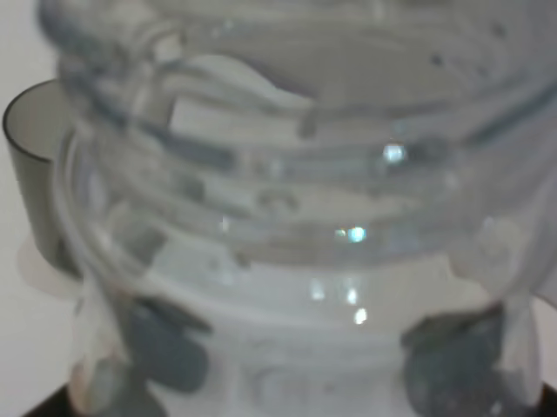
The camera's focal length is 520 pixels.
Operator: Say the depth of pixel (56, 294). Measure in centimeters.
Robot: 29.2 cm.
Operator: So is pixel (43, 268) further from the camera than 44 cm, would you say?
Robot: No.
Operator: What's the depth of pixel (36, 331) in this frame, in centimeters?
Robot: 27.5 cm.
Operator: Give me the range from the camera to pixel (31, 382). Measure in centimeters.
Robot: 25.8 cm.
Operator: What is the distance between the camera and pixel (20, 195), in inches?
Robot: 13.1 in.
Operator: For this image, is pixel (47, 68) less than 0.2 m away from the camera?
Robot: No.
